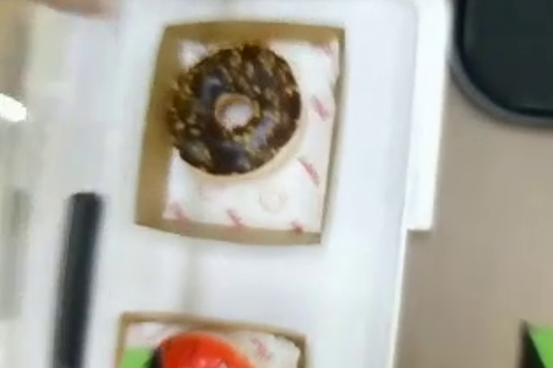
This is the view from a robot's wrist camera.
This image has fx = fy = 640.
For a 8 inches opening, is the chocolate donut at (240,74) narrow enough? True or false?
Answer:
True.
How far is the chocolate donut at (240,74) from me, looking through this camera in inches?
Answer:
16.4
